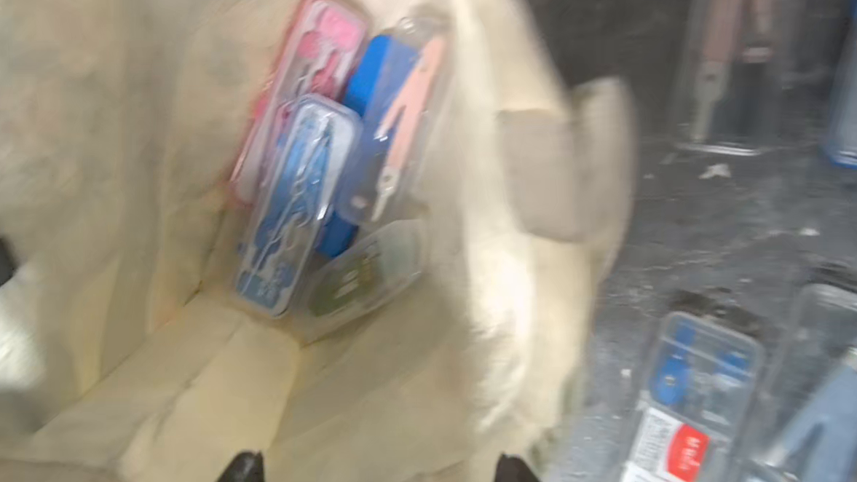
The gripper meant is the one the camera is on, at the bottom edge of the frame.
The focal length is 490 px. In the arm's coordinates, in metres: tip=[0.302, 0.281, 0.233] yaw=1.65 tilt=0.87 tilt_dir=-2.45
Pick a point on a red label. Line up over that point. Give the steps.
Red label: pixel (688, 444)
Going straight down, the gripper lands at: (616, 369)
Error right in the image ≈ 0.032 m
Error up in the image ≈ -0.032 m
Image right, in the arm's axes = (cos(yaw), sin(yaw)) = (cos(1.65), sin(1.65)) = (-0.079, 0.997)
Image up, in the arm's axes = (-sin(yaw), cos(yaw)) = (-0.997, -0.079)
Move = error right · image right + error up · image up = 0.032 · (-0.079, 0.997) + (-0.032) · (-0.997, -0.079) = (0.029, 0.034) m
Goal = tip + move = (0.302, 0.281) + (0.029, 0.034) = (0.331, 0.315) m
Distance to move = √(0.029² + 0.034²) = 0.045 m
Lined up before the move (within 0.02 m)? 0.045 ≥ 0.02, so no
